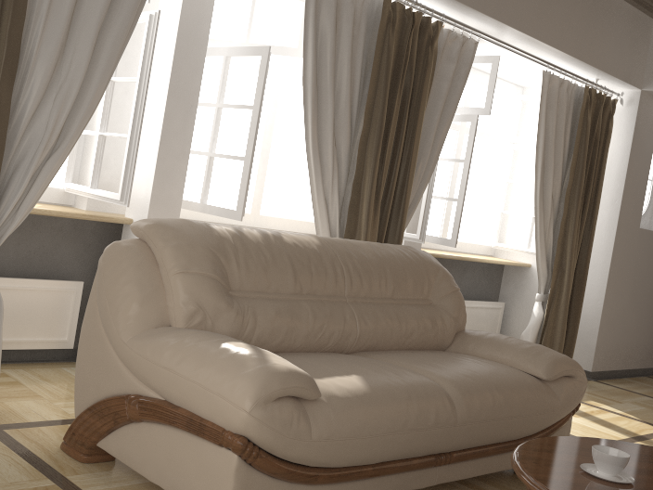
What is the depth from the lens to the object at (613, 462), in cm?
243.8
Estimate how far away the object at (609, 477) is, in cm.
243.4
